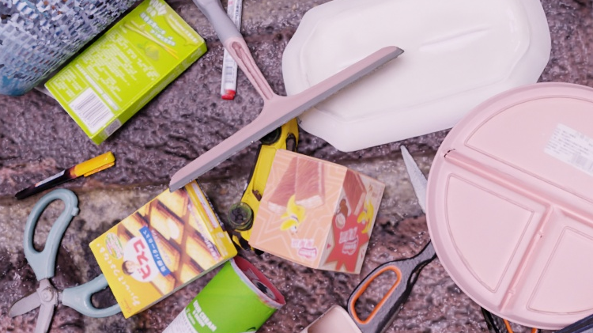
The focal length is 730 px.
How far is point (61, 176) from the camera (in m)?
0.79
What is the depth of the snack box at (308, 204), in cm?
68.4
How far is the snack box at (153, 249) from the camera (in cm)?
71.8
